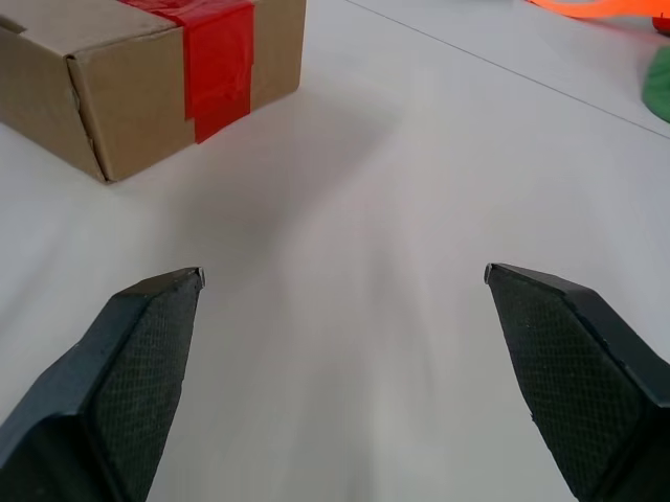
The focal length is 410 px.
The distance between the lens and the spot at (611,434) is 6 cm.
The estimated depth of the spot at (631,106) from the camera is 34 cm.
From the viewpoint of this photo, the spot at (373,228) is 19 cm away.
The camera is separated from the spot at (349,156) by 23 cm.
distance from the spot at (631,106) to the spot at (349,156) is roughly 27 cm
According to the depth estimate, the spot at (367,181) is 22 cm from the camera.
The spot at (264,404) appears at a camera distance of 13 cm.
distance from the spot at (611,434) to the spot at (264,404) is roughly 9 cm
